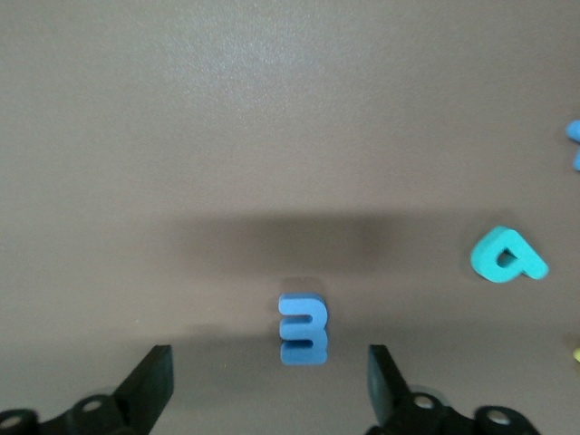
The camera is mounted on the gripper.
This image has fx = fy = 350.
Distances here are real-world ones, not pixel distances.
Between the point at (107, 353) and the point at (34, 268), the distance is 58 mm.
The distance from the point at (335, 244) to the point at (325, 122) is 59 mm.
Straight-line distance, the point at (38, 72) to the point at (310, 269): 156 mm.
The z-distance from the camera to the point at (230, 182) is 169 mm.
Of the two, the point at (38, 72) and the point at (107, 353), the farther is the point at (107, 353).
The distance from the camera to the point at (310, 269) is 178 mm.
